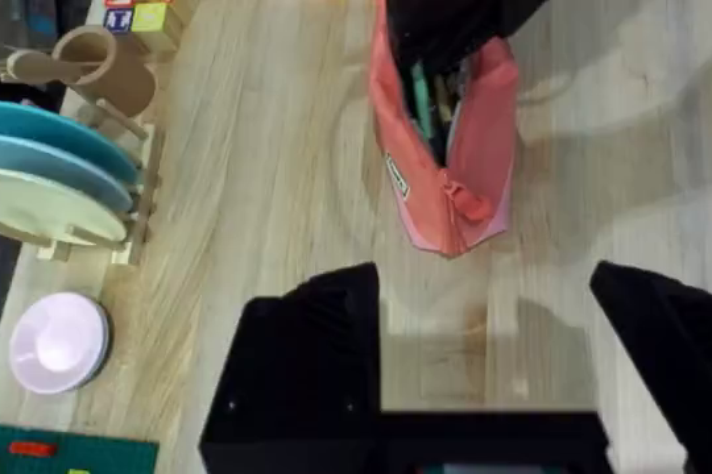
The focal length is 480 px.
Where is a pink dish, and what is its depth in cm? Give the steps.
Pixel: (58, 345)
Edge pixels: (59, 292), (59, 393)
Size in pixels = 393 − 292 = 101 px
Physical size ≈ 7.9 cm
Distance = focal length × physical size / size in pixels = 480 × 7.9 / 101 = 37.5 cm
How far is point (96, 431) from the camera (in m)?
0.376
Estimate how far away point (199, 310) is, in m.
0.391
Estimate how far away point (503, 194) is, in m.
0.356
